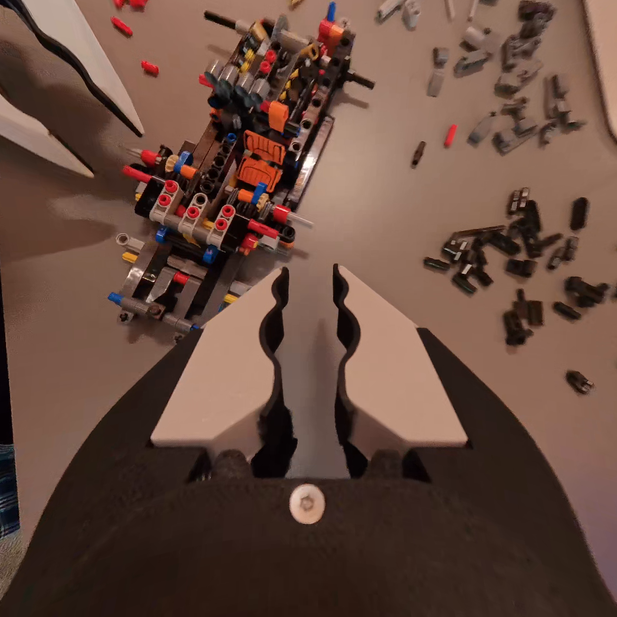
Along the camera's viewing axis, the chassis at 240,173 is 0.18 m out.
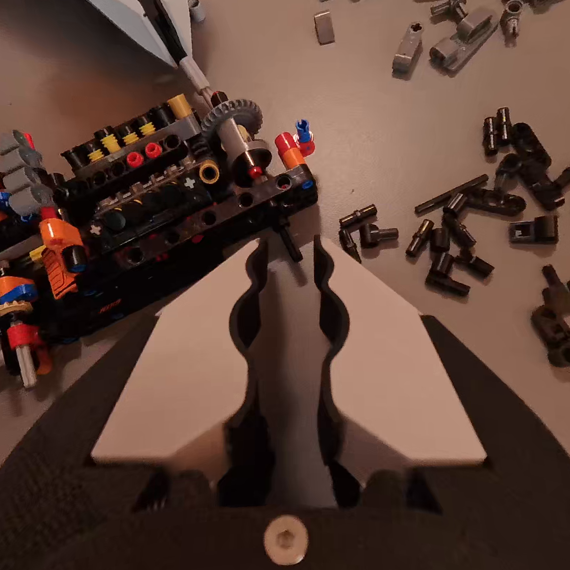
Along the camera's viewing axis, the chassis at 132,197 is 0.15 m out.
